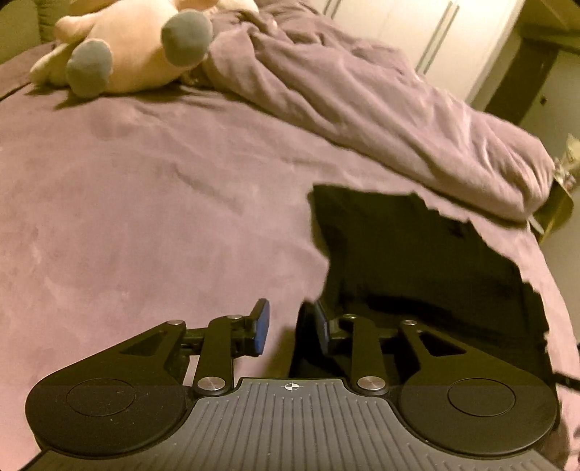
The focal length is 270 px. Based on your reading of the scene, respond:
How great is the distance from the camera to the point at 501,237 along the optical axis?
0.474 metres

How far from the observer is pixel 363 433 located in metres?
0.044

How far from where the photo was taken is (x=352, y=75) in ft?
1.582

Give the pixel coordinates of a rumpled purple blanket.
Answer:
(381,101)

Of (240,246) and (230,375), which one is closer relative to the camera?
(230,375)

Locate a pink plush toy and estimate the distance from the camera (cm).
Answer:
(120, 44), 31.9 cm

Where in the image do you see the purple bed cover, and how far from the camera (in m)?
(145, 217), 0.240 m

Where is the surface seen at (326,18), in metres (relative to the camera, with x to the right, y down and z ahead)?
(0.113, -0.697, 0.638)

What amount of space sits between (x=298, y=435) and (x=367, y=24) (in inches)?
87.20

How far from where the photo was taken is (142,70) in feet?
1.226

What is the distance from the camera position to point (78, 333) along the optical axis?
0.146m

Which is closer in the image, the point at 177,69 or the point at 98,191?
the point at 98,191

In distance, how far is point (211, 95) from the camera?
476mm

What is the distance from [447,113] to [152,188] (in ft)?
2.011

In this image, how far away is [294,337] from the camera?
0.675ft

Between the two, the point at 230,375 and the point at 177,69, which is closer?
the point at 230,375

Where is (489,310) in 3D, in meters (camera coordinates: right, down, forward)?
(0.278, 0.099, 0.294)

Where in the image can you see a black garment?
(417, 261)

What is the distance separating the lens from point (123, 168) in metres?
0.273

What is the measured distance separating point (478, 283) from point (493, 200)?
288 millimetres

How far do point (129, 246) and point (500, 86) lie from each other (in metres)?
4.366
